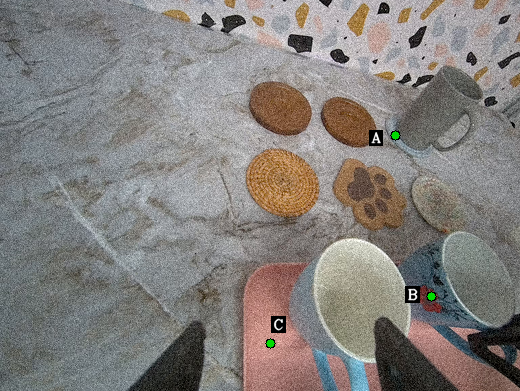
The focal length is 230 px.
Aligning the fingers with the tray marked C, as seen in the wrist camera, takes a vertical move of 14 centimetres down.
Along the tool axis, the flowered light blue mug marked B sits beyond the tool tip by 8 centimetres.
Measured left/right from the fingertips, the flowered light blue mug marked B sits 13 centimetres right.
